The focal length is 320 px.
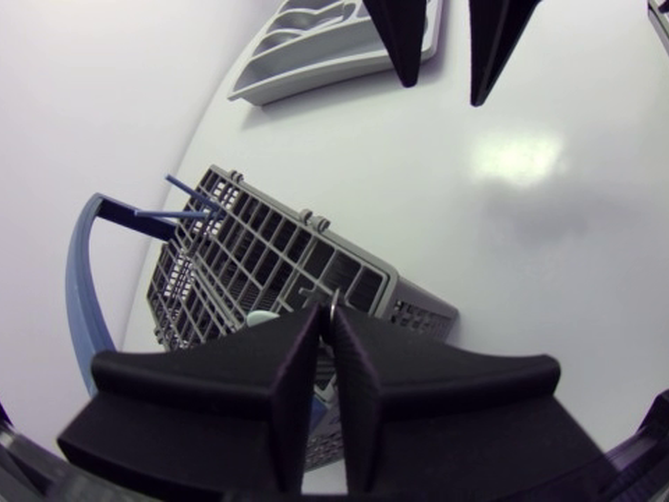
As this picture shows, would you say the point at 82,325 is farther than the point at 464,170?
No

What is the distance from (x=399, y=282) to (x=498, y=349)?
0.122 metres

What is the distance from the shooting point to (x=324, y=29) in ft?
1.204

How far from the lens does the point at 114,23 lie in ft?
1.495

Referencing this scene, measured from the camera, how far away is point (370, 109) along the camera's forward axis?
1.090 ft

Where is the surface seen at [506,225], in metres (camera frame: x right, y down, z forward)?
(0.128, -0.017, 0.210)

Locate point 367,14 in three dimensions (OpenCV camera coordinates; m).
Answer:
(0.048, -0.325, 0.347)

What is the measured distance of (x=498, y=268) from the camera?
20.6cm

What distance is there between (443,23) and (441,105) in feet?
0.478

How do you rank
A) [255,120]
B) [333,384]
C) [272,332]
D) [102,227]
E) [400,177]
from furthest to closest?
[102,227], [255,120], [400,177], [333,384], [272,332]

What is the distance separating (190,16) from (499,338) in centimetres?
92.8

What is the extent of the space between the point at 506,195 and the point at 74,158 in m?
0.744

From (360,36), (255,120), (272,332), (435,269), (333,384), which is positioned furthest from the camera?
(255,120)

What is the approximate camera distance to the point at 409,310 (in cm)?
14.7

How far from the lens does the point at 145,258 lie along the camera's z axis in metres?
0.630

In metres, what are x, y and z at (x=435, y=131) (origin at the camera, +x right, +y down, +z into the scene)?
(0.096, -0.110, 0.271)

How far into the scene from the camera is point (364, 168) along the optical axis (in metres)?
0.312

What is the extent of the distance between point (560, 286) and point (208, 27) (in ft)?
3.034

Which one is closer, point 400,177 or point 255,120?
point 400,177

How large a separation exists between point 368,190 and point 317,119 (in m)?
0.153

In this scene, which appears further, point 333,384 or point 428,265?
point 428,265

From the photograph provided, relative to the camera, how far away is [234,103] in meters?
0.580

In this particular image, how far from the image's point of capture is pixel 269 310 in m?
0.157
